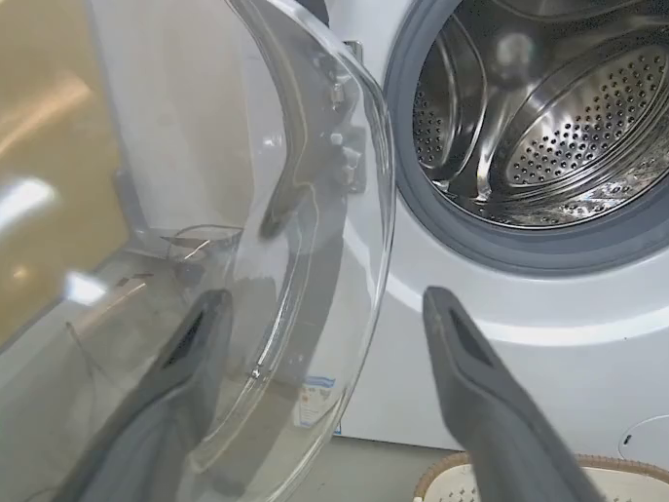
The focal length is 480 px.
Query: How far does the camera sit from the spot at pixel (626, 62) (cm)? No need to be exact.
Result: 71 centimetres.
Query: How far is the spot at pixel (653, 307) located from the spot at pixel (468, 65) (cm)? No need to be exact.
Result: 46 centimetres.
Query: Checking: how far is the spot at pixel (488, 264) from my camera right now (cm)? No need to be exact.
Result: 51 centimetres.
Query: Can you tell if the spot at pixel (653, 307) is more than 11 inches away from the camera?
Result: Yes.
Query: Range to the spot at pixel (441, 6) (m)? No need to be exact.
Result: 0.40 metres.
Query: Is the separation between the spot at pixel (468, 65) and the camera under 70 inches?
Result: Yes.
